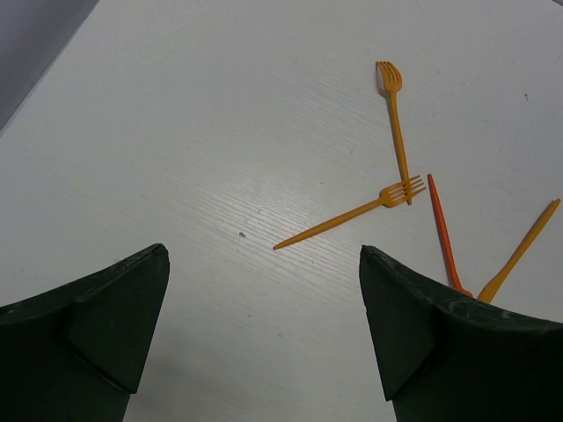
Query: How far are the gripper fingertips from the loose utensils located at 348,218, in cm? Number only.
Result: 23.4
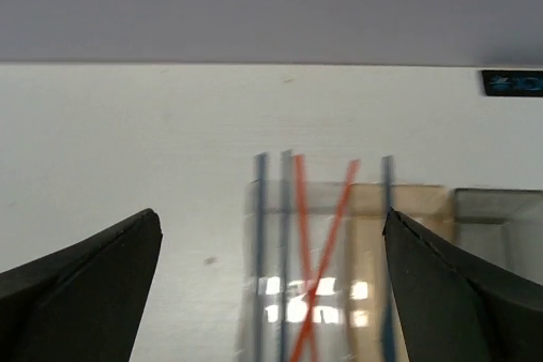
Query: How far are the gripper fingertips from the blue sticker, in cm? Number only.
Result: 41.8
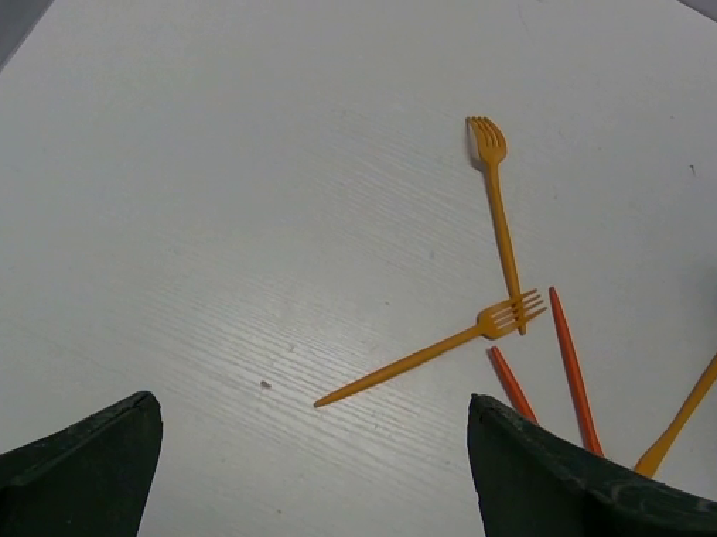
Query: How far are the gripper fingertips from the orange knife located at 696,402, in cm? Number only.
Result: 38.5
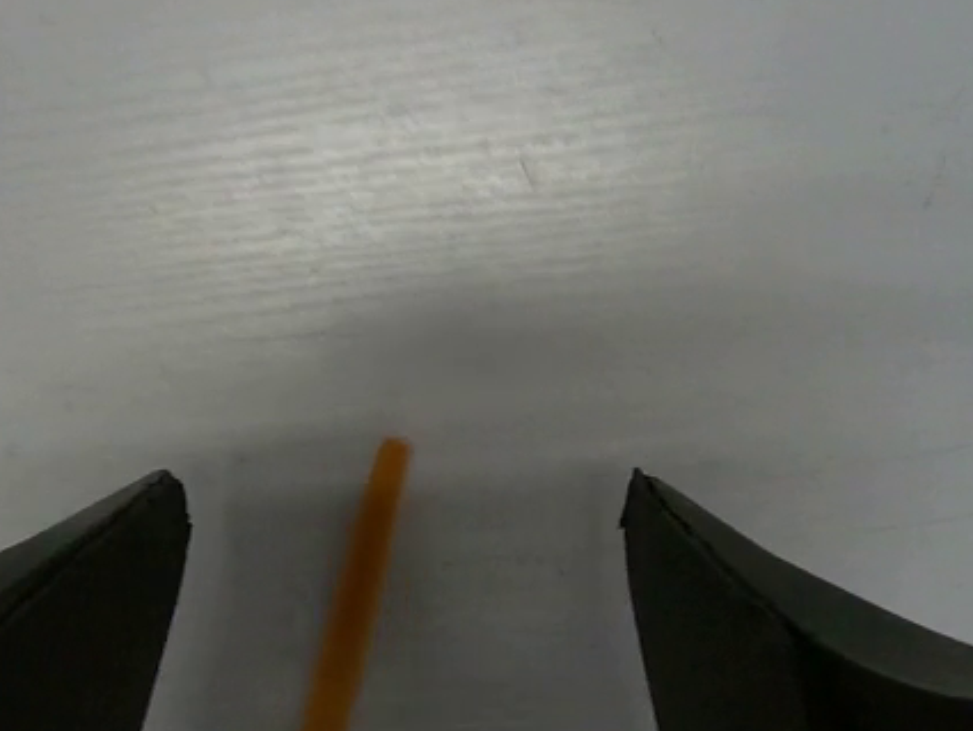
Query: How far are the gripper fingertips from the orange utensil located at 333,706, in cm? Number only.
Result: 5.7
